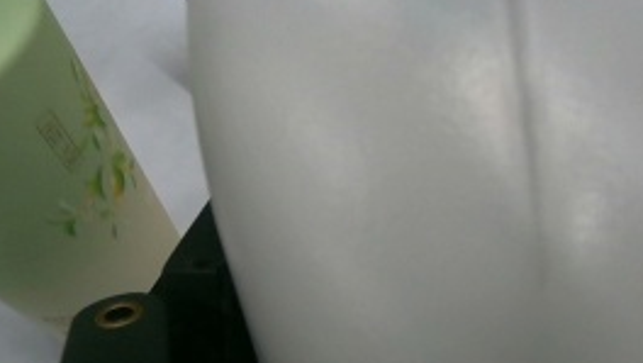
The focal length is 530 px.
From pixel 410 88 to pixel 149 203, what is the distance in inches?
7.79

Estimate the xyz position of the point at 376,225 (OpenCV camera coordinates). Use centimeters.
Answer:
(0.7, 0.5, 6.2)

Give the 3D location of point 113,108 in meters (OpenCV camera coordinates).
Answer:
(-0.144, -0.051, 0.379)

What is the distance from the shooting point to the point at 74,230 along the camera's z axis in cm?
19.3

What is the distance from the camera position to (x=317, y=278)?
0.210 feet

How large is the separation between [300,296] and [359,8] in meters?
0.036

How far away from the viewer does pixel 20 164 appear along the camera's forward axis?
161 millimetres

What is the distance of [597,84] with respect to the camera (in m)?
0.060

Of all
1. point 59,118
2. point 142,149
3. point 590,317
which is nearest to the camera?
point 590,317

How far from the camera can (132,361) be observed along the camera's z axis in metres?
0.065

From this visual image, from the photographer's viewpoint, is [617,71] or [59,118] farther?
[59,118]

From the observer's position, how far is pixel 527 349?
0.059 meters

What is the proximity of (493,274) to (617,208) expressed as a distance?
0.053 feet

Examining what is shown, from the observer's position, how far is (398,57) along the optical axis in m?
0.063

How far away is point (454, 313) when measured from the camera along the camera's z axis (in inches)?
2.36

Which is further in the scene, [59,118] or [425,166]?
[59,118]

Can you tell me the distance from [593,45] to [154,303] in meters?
0.067
